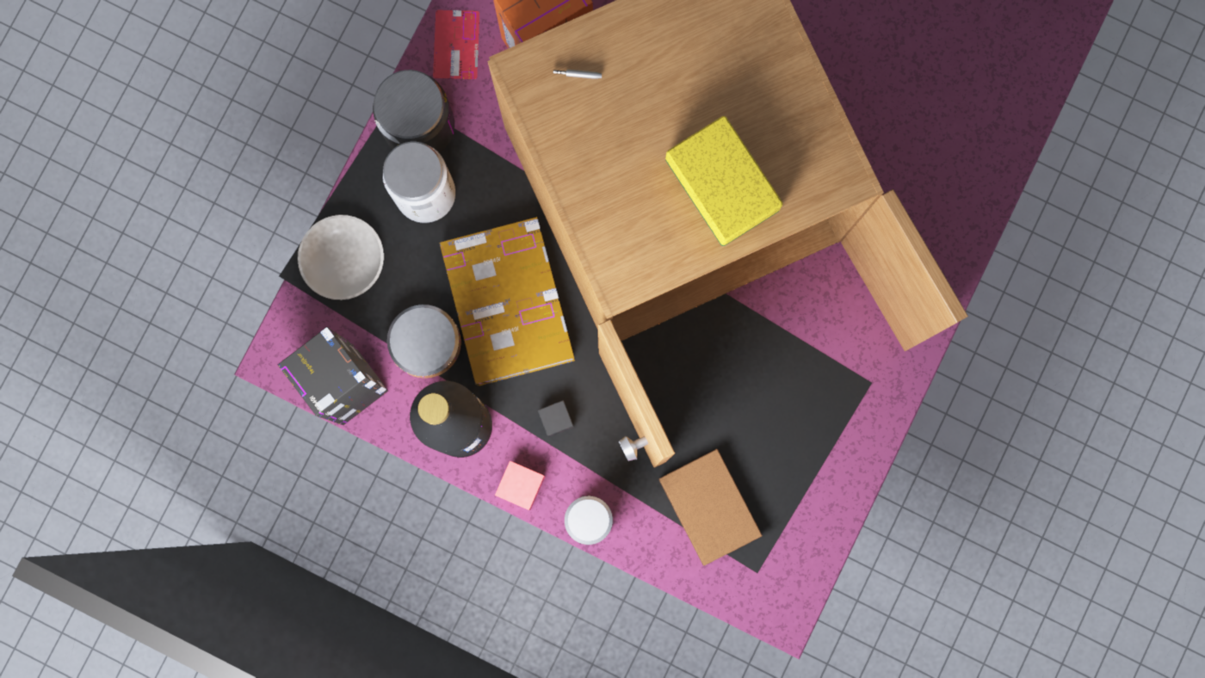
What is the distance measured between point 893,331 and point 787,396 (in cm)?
14.9

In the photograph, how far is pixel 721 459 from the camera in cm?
183.3

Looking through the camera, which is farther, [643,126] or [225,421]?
[225,421]

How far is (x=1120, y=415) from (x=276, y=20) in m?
1.511

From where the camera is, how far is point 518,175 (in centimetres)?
189.9

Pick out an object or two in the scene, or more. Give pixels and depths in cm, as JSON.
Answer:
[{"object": "bottle", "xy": [450, 419], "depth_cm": 161.1}, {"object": "jar", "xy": [413, 110], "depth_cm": 180.3}]

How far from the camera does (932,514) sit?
8.127ft

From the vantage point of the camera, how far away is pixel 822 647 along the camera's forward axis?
8.051 ft

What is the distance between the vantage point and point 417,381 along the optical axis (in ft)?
6.139

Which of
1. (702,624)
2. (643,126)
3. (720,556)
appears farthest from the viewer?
(702,624)

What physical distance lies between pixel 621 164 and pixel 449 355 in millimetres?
362

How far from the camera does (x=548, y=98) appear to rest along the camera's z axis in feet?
5.318

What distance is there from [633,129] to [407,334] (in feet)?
1.328

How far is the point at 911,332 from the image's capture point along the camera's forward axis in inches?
70.60

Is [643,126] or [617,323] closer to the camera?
[643,126]

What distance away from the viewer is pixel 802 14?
1922 mm

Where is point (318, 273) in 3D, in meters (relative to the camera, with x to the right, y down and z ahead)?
(-0.343, -0.079, 1.879)

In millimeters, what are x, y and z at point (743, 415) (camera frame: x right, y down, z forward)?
(168, 91, 1866)
